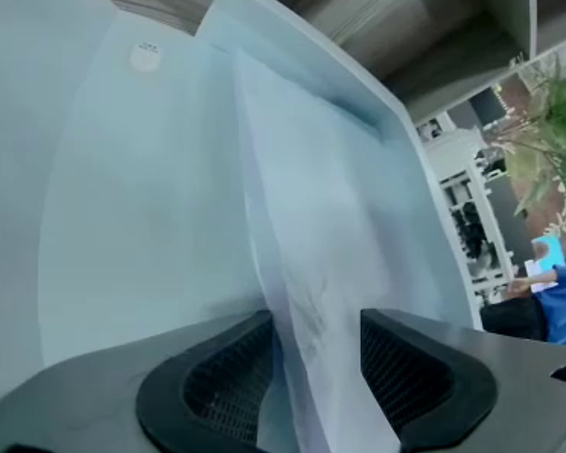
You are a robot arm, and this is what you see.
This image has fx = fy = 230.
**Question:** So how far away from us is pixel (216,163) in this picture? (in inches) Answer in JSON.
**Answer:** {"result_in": 4.7}

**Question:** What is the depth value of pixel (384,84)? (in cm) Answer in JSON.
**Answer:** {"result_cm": 39.3}

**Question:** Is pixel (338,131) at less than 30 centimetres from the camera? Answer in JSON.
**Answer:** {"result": true}

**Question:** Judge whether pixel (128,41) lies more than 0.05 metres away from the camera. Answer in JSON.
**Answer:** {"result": true}

